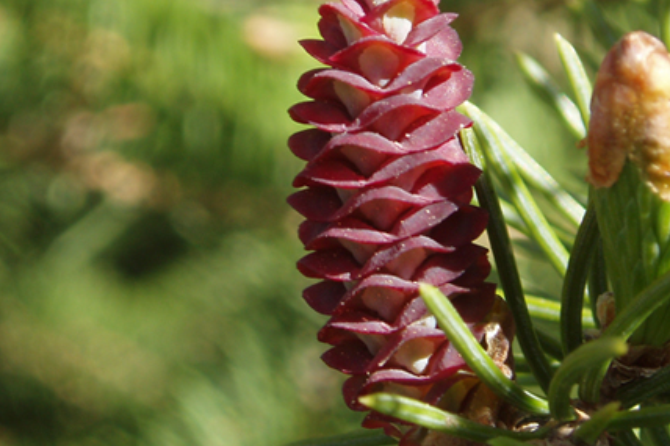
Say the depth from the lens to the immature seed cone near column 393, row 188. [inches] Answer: 3
